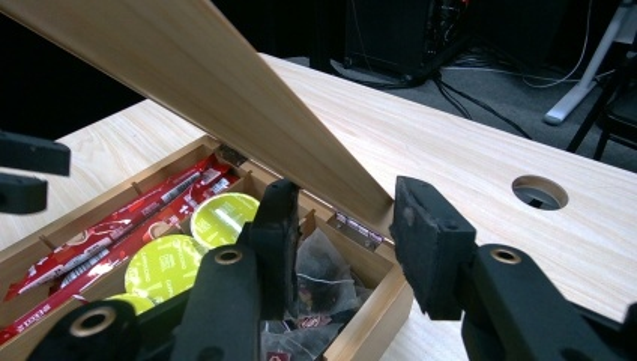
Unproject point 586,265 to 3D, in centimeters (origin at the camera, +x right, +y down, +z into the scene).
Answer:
(22.1, 7.0, 26.7)

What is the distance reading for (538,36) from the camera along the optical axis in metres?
1.44

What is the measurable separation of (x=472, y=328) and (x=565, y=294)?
0.25 metres

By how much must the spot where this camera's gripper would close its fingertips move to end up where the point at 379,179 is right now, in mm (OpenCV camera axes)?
(58, -7, 246)

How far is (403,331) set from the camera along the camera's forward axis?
239 millimetres

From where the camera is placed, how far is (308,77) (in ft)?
1.82

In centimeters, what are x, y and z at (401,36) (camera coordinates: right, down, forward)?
(41.1, -70.2, 159.4)

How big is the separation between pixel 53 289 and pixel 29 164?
87 mm

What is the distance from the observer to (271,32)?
1.57 meters

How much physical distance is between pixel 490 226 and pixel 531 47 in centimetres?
158.8

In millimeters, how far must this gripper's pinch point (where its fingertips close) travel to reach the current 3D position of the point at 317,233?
98

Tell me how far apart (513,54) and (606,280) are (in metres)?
1.71

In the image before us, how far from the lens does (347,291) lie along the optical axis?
201mm

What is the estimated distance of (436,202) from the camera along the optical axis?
84mm

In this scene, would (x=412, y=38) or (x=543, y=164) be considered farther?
(x=412, y=38)

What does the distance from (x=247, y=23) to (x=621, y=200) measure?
1.52 m

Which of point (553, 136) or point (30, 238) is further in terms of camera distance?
point (553, 136)

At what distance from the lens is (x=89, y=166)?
41.9cm

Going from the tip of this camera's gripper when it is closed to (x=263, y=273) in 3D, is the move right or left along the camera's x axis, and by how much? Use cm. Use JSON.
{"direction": "left", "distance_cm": 2.1}

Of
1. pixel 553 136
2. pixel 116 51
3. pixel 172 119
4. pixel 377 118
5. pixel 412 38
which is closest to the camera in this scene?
pixel 116 51

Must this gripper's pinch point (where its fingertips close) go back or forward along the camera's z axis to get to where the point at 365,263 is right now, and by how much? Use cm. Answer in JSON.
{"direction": "forward", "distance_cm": 10.4}

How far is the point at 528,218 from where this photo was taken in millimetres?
306

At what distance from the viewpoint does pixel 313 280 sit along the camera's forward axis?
198mm

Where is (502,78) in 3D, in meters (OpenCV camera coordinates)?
(1.015, -0.556, 1.783)

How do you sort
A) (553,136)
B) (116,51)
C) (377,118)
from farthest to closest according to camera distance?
(553,136) > (377,118) > (116,51)

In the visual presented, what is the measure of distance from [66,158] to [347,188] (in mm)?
235

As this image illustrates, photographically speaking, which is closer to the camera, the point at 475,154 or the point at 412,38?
the point at 475,154
